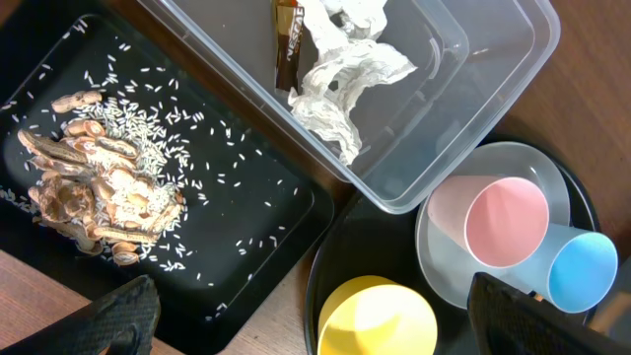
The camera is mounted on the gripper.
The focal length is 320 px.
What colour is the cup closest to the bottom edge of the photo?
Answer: It is yellow.
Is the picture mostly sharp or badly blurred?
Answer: Mostly sharp
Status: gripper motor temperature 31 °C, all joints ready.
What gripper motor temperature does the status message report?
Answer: The status message reports a gripper motor temperature of 31 °C.
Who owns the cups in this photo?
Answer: I can't tell who owns the cups from a photo.
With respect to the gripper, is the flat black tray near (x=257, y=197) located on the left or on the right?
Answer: Left
